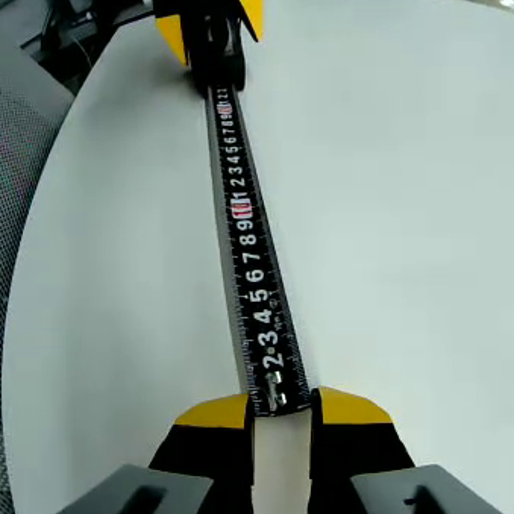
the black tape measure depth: 12 cm
